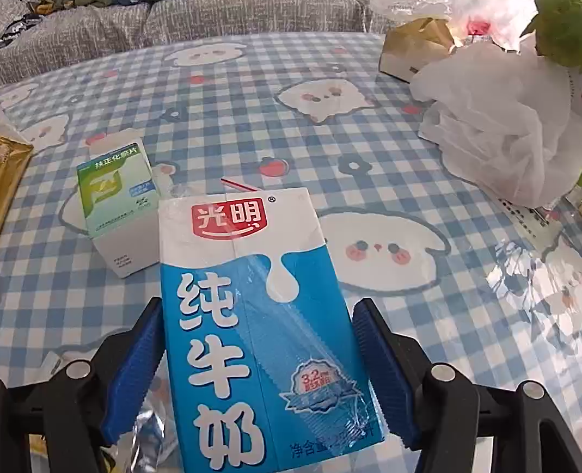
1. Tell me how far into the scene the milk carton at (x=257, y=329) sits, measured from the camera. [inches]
4.1
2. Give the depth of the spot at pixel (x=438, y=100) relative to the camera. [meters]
0.301
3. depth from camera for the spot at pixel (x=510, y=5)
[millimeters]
306
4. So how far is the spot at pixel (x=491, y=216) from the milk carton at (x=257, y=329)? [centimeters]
24.3
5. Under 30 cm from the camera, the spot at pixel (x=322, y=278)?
Yes.
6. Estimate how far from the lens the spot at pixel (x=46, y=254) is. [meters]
0.206
